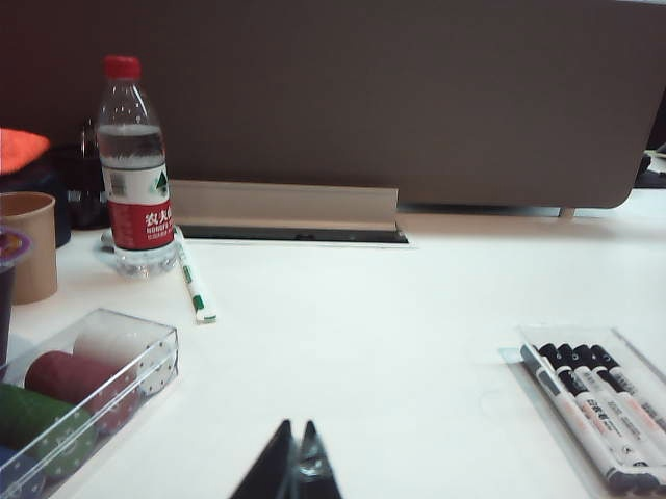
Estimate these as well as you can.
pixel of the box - (630, 352)
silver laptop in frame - NO
